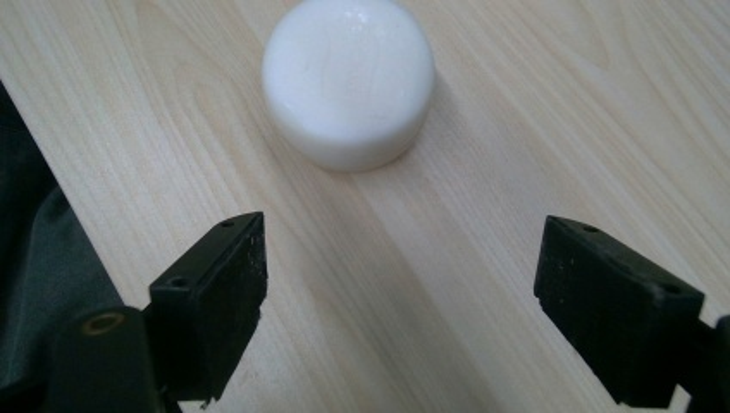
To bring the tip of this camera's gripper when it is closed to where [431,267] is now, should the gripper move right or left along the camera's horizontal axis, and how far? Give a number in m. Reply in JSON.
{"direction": "right", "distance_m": 0.020}

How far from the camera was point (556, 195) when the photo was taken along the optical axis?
16.5 centimetres

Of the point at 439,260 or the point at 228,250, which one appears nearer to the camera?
the point at 228,250

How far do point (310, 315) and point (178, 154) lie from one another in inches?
3.57

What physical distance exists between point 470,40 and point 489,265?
0.342 ft

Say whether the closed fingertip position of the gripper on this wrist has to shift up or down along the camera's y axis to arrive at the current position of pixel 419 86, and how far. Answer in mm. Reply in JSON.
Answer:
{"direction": "up", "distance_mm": 49}

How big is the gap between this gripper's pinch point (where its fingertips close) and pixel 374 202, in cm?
5.1

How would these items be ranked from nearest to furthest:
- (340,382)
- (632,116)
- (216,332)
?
(216,332), (340,382), (632,116)

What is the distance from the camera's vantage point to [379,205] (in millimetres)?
162

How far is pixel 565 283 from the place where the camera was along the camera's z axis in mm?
84

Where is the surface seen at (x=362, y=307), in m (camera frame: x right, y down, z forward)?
(-0.001, 0.042, 0.156)

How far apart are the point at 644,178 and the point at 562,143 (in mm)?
40

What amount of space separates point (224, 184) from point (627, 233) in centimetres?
17.8

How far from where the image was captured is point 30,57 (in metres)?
0.167

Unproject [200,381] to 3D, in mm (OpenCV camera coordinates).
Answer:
(-29, 32, 67)

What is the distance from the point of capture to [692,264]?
163 millimetres

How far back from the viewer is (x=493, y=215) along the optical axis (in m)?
0.163

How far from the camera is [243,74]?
0.169 metres

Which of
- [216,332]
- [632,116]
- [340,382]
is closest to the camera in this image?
[216,332]

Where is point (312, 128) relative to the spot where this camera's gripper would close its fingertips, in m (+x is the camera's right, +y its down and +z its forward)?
(-0.027, -0.034, 0.018)

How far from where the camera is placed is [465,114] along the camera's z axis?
169mm

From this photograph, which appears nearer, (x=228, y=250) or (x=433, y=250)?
(x=228, y=250)

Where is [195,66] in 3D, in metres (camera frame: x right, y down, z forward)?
(-0.077, -0.064, 0.169)

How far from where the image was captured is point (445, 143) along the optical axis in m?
0.167

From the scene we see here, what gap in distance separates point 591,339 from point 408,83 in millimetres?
96

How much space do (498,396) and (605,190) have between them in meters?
0.101
